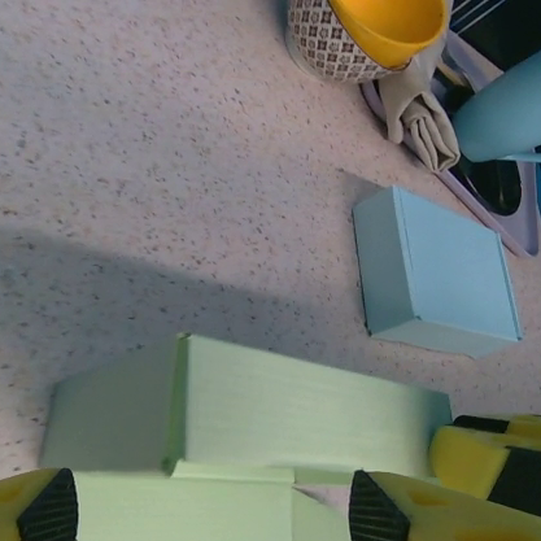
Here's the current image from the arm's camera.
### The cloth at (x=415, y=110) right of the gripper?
yes

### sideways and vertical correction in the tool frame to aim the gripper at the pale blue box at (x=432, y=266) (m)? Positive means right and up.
[0.160, -0.066]

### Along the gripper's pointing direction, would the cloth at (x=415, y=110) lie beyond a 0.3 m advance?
yes

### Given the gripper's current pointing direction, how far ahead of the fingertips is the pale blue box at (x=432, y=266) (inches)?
11.0

